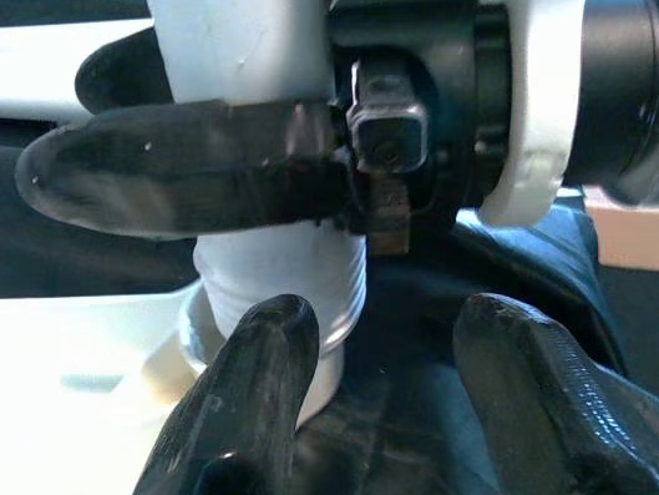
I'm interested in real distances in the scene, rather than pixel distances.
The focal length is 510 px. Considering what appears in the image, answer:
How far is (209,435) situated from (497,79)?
7.0 cm

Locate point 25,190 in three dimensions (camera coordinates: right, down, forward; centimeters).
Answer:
(-5.7, -1.1, 9.5)

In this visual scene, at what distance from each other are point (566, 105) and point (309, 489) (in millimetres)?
126

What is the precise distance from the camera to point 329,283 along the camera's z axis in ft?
0.437

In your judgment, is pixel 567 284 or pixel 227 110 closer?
pixel 227 110

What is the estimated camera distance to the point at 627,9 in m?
0.094

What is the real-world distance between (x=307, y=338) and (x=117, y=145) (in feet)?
0.158

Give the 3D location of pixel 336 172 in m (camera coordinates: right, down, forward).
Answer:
(0.001, -0.013, 0.087)

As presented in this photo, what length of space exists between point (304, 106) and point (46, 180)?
49 millimetres

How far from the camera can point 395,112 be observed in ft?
0.256

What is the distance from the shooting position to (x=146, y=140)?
0.285 ft

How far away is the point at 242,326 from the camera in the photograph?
0.285ft

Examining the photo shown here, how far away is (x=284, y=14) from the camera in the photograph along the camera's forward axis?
0.282ft

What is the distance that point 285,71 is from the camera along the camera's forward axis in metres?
0.090

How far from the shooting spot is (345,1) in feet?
0.271

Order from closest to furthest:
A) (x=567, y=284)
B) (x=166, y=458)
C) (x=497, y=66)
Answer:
(x=166, y=458)
(x=497, y=66)
(x=567, y=284)

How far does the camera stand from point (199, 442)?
2.41 inches

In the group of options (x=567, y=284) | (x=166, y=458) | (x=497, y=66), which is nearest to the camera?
(x=166, y=458)

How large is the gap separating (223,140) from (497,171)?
0.048m

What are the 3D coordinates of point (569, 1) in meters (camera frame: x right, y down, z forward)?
(0.037, -0.038, 0.077)

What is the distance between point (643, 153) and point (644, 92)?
14mm

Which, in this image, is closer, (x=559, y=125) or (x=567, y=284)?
(x=559, y=125)

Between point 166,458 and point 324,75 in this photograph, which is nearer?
point 166,458
